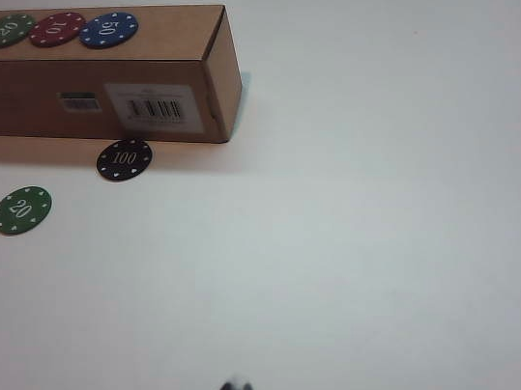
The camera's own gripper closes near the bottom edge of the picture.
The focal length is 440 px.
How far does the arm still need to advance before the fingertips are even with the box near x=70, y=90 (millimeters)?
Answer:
The box near x=70, y=90 is 232 mm ahead.
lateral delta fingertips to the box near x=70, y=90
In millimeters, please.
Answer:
Around 136 mm left.
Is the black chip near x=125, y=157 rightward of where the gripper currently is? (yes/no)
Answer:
no
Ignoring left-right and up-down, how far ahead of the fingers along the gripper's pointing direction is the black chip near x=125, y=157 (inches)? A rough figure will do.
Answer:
Something like 9 in.
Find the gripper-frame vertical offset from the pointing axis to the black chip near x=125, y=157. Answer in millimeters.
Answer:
You'd move 49 mm down.
